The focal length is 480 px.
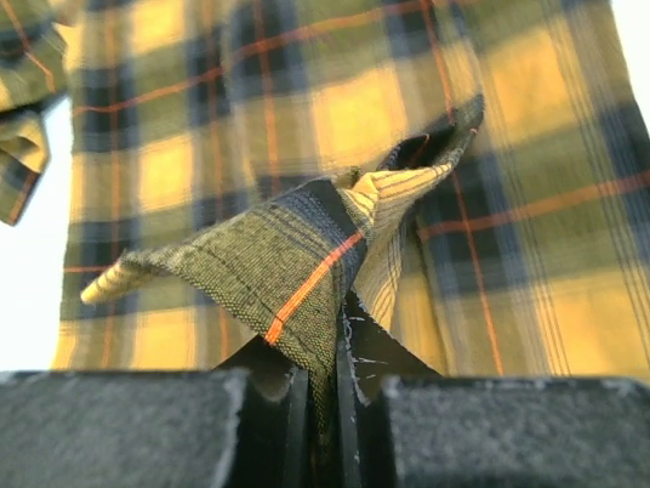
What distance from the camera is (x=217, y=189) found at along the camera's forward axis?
13.39 inches

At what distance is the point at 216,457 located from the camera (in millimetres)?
32

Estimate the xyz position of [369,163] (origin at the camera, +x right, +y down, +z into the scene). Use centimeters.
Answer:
(2.6, -4.8, 27.7)

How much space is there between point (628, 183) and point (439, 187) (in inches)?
3.54

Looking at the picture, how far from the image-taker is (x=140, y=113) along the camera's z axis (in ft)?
1.26

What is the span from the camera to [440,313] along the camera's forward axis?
9.31 inches

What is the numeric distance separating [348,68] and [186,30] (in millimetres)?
163

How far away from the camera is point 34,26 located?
1.526 feet

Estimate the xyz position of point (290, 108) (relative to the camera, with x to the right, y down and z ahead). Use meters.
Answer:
(-0.024, -0.093, 0.320)

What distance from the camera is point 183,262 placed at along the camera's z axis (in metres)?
0.09

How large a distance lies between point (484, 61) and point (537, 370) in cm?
16.3

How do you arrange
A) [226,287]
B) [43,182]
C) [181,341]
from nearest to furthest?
[226,287] < [181,341] < [43,182]

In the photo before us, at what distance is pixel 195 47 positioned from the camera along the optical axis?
0.37 m

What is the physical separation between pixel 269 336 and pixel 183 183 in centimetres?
29.2

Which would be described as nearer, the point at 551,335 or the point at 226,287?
the point at 226,287

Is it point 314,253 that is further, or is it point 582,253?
point 582,253

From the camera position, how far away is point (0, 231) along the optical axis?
45.5cm

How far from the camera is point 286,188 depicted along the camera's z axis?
306mm

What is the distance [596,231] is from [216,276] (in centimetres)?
20.1

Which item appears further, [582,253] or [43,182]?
[43,182]

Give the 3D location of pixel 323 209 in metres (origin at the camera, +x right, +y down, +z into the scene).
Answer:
(-0.001, -0.009, 0.115)

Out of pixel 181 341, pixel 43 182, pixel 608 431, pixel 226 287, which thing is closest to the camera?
pixel 608 431

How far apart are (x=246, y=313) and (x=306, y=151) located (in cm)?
23.2
